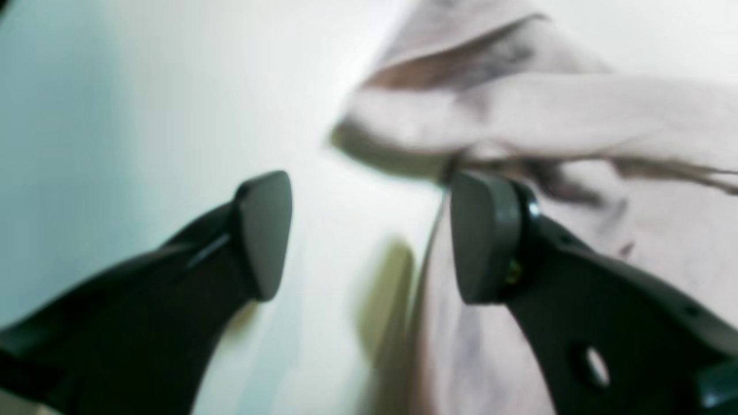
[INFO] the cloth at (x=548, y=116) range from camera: 16.5 centimeters.
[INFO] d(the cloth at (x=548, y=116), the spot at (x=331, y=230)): 12.8 centimeters.
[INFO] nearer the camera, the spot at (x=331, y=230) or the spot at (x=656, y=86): The spot at (x=331, y=230).
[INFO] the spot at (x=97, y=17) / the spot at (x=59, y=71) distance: 2.7 centimeters.
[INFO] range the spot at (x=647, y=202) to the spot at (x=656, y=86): 6.9 centimeters.
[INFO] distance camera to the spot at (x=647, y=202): 17.9 centimeters.
